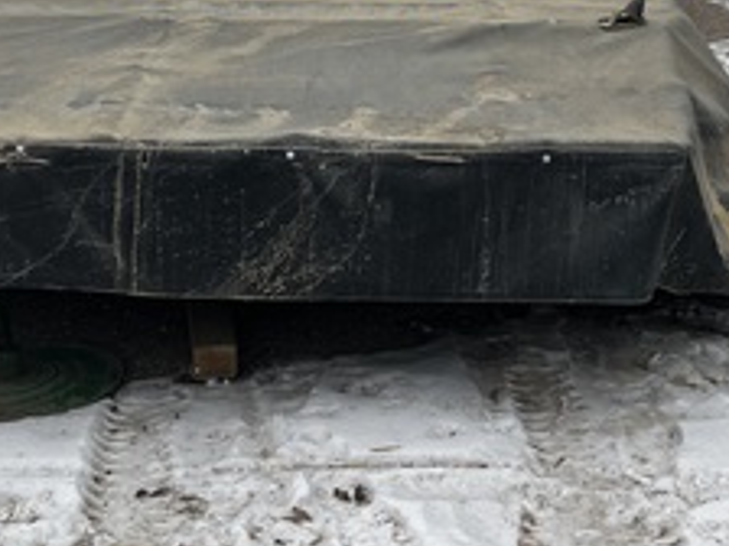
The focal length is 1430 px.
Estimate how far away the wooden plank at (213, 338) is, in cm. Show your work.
Edges: (211, 302), (216, 383)
Real size ≈ 17.6 cm
Size in pixels = √((216 - 211)² + (383 - 302)²) = 81 px
Distance from the camera = focal length × real size / size in pixels = 1430 × 17.6 / 81 = 310.7 cm
